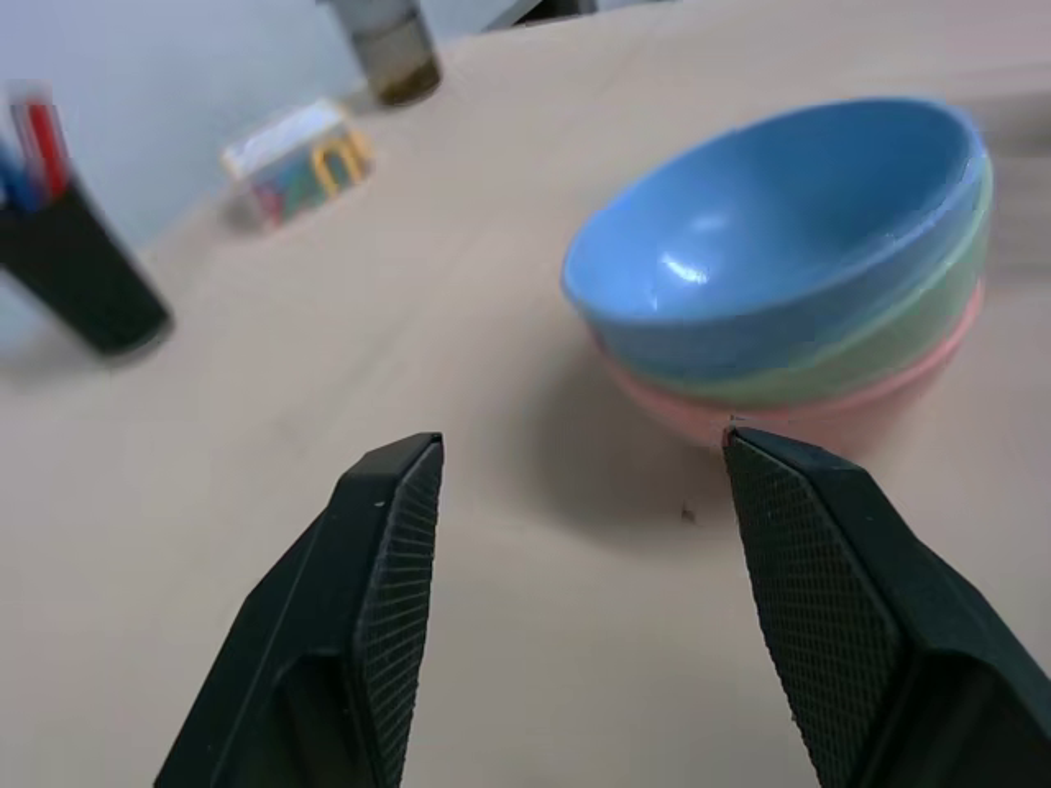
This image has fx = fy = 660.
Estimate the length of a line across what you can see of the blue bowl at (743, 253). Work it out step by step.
Physical size ~ 12.2 cm
Edges: (594, 329), (979, 136)
Apparent size = sqrt((979 - 594)**2 + (329 - 136)**2) = 431 px
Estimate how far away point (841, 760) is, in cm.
6.7
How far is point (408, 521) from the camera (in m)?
0.077
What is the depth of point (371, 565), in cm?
6.5
